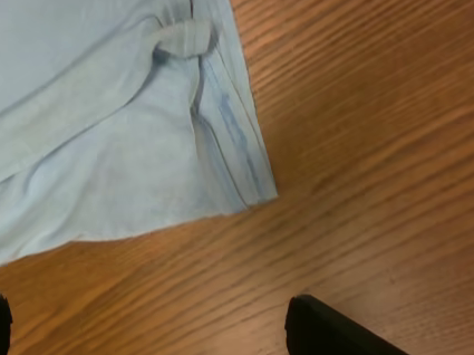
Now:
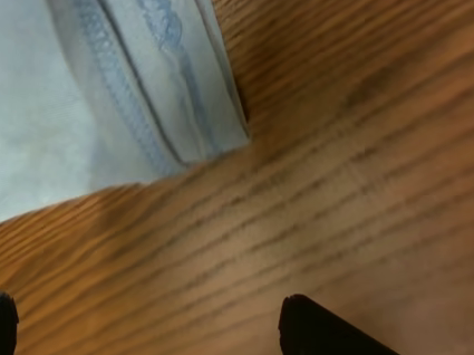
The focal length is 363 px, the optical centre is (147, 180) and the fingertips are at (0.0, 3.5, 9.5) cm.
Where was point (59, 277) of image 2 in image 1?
[156, 278]
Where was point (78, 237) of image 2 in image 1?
[171, 253]
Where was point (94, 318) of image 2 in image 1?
[173, 307]
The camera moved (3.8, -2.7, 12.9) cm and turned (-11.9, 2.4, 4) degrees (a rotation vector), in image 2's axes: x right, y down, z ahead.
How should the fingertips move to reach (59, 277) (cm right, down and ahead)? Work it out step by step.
Match in image 1: (156, 278)
Lens distortion: small
Without the rotation = (156, 278) rotated by (11.9, -2.4, -4) degrees = (145, 200)
Disparity in x = 145 - 59 = 86 px
Pixels from centre = 145 - 147 = -2 px
Depth = (focal length * move right - pixels from centre * move ahead) / disparity = (363 * 3.8 - (-2) * 12.9) / 86 = (1379.4 - (-25.8)) / 86 = 1405.2 / 86 = 16.3 cm
Right of the camera = (x - centre x) * depth / focal length = (59 - 147) * 16.3 / 363 = -4.0 cm
Down from the camera = (y - centre y) * depth / focal length = (277 - 180) * 16.3 / 363 = 4.4 cm
Offset = (right, down, depth) - fingertips = (-4.0, 4.4, 16.3) - (0.0, 3.5, 9.5) = (-4.0, 0.9, 6.8) cm
Is that point where the fingertips would close? no
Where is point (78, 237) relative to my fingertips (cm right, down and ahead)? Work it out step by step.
Match in image 1: (171, 253)
Lens distortion: small
Without the rotation = (171, 253) rotated by (11.9, -2.4, -4) degrees = (158, 175)
Disparity in x = 158 - 78 = 80 px
Pixels from centre = 158 - 147 = 11 px
Depth = (focal length * move right - pixels from centre * move ahead) / disparity = (363 * 3.8 - 11 * 12.9) / 80 = (1379.4 - 141.9) / 80 = 1237.5 / 80 = 15.5 cm
Right of the camera = (x - centre x) * depth / focal length = (78 - 147) * 15.5 / 363 = -2.9 cm
Down from the camera = (y - centre y) * depth / focal length = (237 - 180) * 15.5 / 363 = 2.4 cm
Offset = (right, down, depth) - fingertips = (-2.9, 2.4, 15.5) - (0.0, 3.5, 9.5) = (-2.9, -1.1, 6.0) cm
Is that point where the fingertips would close? no
